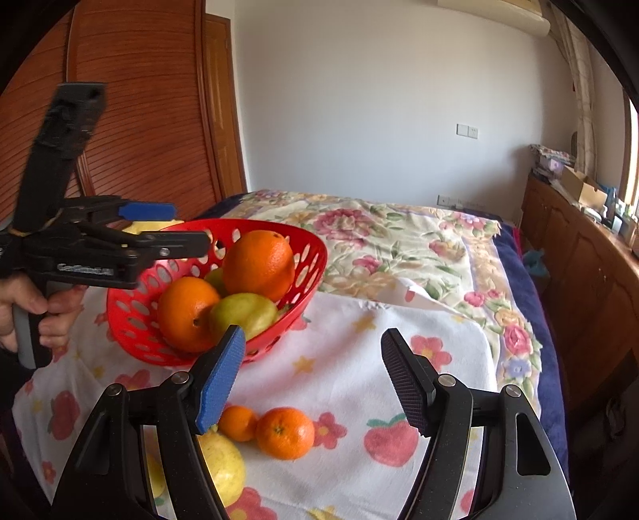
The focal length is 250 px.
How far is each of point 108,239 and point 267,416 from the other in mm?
162

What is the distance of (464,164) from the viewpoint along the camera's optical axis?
1.504m

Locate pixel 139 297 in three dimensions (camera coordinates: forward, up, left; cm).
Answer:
(23.7, -3.9, 20.6)

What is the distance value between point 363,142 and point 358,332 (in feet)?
6.005

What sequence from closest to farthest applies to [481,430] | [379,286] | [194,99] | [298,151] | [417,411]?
[417,411] → [481,430] → [379,286] → [194,99] → [298,151]

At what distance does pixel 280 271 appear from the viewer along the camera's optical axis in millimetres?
238

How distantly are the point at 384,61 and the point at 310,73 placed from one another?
1.933ft

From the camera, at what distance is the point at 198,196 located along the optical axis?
3.694ft

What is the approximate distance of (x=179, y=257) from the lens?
0.145 metres

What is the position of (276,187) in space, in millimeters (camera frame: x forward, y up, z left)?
(2274, 742, 352)

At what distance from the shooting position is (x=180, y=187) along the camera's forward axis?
1004mm

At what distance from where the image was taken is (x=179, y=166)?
0.959m

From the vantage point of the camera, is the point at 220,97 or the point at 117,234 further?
the point at 220,97

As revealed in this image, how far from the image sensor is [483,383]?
7.41 inches

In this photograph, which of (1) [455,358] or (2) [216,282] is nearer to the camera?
(1) [455,358]

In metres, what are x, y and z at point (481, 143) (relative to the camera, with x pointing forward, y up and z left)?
(1.347, 0.901, -1.256)

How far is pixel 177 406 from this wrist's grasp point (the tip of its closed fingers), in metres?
0.084

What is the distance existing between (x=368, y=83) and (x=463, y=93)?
0.725 meters

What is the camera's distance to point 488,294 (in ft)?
2.125

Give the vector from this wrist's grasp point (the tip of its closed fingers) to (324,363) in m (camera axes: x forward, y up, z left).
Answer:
(0.107, -0.063, -0.010)

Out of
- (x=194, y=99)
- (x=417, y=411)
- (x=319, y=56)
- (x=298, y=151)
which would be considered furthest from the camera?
(x=298, y=151)

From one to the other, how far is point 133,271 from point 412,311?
11.25 inches

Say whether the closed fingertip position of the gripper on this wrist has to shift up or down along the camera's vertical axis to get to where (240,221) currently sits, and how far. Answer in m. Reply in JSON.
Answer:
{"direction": "up", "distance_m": 0.097}

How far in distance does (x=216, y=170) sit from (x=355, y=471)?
137.2 cm

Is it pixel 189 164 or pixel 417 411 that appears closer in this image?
pixel 417 411

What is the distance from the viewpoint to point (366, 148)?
1752 mm

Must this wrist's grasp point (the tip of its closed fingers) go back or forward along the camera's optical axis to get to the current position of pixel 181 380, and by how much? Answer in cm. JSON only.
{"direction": "back", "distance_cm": 6.0}
